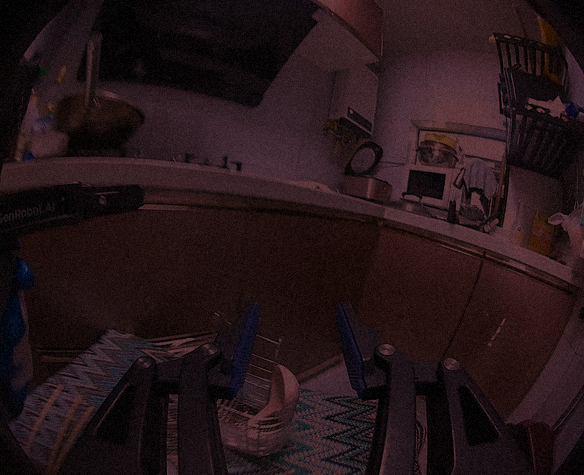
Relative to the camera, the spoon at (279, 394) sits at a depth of 18.4 cm.
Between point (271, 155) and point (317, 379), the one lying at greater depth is point (271, 155).
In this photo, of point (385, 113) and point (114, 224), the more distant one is point (385, 113).
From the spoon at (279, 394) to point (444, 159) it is 146.9 cm.
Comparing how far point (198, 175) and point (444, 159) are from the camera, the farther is point (444, 159).
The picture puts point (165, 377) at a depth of 6.2 cm.
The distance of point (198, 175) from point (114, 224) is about 18.7 cm.
